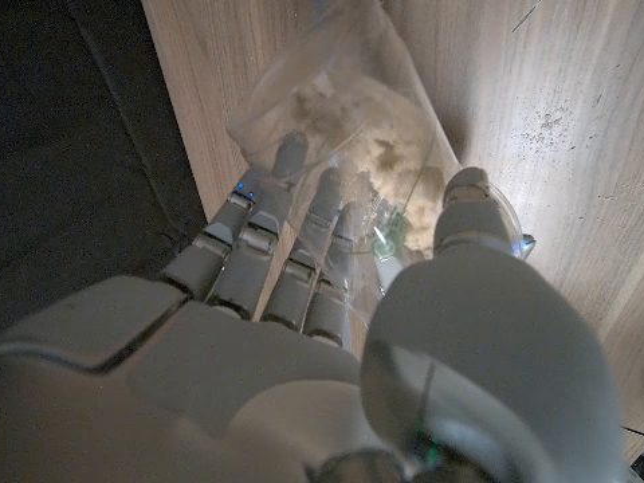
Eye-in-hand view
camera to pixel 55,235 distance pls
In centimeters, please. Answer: 34.6 cm.
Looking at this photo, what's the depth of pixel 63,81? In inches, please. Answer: 13.7 in.
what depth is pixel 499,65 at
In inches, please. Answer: 11.9 in.
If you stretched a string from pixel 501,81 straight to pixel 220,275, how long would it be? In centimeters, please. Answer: 33.8 cm.
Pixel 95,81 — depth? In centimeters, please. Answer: 37.9 cm.
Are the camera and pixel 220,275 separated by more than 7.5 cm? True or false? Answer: True.
